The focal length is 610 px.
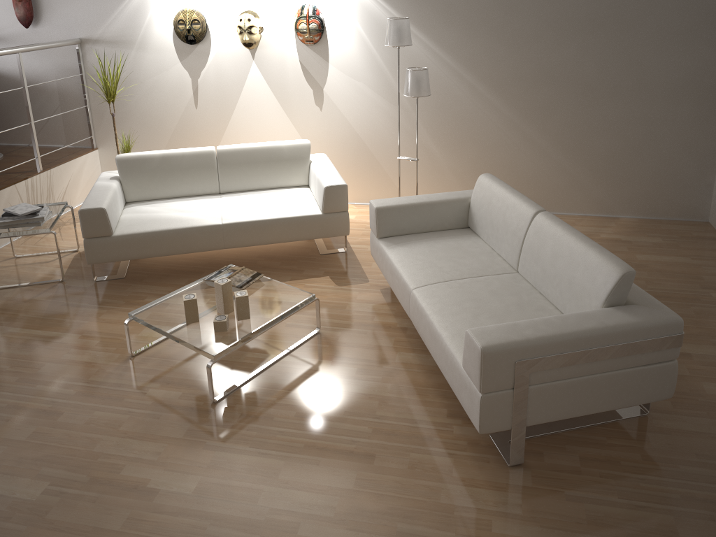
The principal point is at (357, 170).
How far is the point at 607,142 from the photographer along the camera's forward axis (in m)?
4.95

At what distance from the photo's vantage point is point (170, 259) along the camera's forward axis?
14.9 ft

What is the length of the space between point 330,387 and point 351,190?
265 cm

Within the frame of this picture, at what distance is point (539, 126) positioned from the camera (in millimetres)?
5022

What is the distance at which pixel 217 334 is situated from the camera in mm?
3059

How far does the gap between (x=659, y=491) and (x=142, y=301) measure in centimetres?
300

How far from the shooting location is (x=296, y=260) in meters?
4.45

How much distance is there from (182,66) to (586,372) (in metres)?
4.33

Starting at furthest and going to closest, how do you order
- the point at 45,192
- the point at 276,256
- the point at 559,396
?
the point at 45,192 > the point at 276,256 > the point at 559,396

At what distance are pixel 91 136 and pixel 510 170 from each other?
3.94 meters

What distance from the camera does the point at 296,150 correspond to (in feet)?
15.8

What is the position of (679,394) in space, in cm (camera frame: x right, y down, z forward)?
(153, 107, 291)

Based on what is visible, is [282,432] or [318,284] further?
[318,284]

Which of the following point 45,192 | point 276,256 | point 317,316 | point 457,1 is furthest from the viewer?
point 45,192

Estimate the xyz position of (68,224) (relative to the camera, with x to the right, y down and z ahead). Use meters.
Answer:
(-2.49, 0.46, 5.27)

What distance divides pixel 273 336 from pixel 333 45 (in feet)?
8.66

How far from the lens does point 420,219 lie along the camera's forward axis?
152 inches

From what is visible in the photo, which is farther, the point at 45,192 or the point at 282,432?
the point at 45,192

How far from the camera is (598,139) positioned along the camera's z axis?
16.2 ft

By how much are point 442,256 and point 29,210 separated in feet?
9.16

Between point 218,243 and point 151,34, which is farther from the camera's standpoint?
point 151,34

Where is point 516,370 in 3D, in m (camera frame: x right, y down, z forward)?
(0.61, 0.77, 2.36)

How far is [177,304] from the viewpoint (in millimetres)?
3361
